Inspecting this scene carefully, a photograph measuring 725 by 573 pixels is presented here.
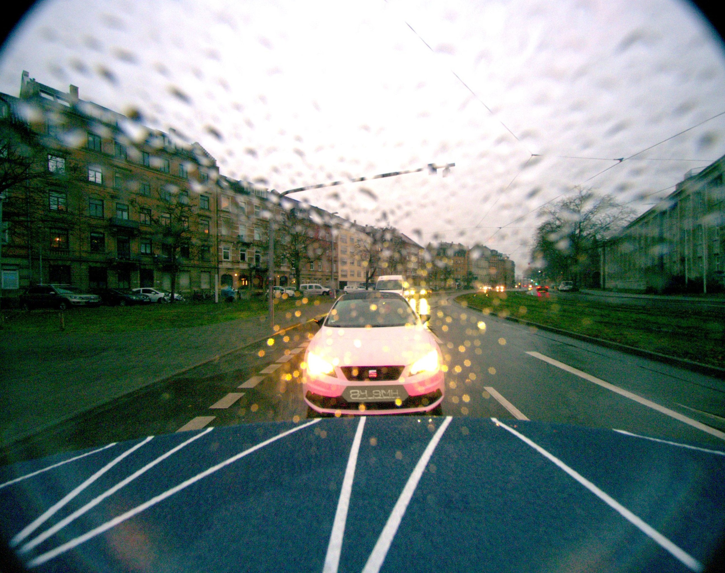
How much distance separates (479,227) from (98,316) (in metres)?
24.5

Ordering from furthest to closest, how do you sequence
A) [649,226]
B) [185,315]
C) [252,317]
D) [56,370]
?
[649,226] → [185,315] → [252,317] → [56,370]

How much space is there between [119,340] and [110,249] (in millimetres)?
28210

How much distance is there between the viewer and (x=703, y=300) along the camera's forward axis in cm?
1766

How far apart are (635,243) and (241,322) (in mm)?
66773

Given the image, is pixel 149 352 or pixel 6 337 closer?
pixel 149 352

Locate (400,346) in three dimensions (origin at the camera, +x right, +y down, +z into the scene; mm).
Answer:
(471, 745, 3305)

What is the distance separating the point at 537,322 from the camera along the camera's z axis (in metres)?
10.0

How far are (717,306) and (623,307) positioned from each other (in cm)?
444

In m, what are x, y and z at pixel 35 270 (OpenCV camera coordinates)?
(-29.62, -1.69, 22.98)

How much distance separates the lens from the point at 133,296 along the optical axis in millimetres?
18515

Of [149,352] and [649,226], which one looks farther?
[649,226]

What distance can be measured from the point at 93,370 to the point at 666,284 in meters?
38.2

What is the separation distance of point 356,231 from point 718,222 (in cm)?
5408

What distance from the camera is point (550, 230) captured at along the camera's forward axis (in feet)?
153

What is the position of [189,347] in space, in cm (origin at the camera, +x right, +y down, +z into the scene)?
(-485, 163, 708)

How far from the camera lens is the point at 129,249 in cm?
2848

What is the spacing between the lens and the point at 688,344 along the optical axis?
6137mm

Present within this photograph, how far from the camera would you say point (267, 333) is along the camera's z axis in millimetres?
9372

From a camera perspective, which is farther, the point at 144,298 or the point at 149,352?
the point at 144,298

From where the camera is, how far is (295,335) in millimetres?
9420

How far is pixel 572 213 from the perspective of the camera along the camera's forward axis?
42.8 meters

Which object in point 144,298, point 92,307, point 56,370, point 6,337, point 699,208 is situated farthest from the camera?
point 699,208
